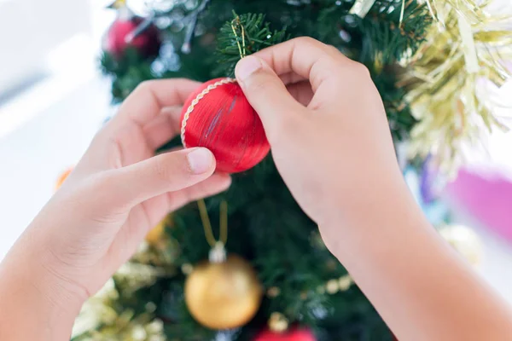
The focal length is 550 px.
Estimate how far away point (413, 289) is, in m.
0.248
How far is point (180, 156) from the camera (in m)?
0.286
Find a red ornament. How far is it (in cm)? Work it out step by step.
Position in the image: (224, 125)
Edges: (197, 89), (254, 164)
Apparent span = √((254 − 197)² + (164 − 89)²) = 94 px
Real span ≈ 4.9 cm
Distance = focal length × real span / apparent span = 550 × 4.9 / 94 = 28.7 cm
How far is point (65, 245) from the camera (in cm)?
31.1
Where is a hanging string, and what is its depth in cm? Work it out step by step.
Position in the image: (209, 225)
Edges: (201, 199), (222, 244)
Apparent span = √((222 − 201)² + (244 − 199)²) = 50 px
Real span ≈ 3.8 cm
Distance = focal length × real span / apparent span = 550 × 3.8 / 50 = 41.8 cm
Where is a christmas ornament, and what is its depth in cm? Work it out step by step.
Position in the image: (222, 284)
Edges: (201, 200), (229, 328)
Apparent span = √((229 − 201)² + (328 − 200)²) = 131 px
Real span ≈ 9.0 cm
Distance = focal length × real span / apparent span = 550 × 9.0 / 131 = 37.8 cm
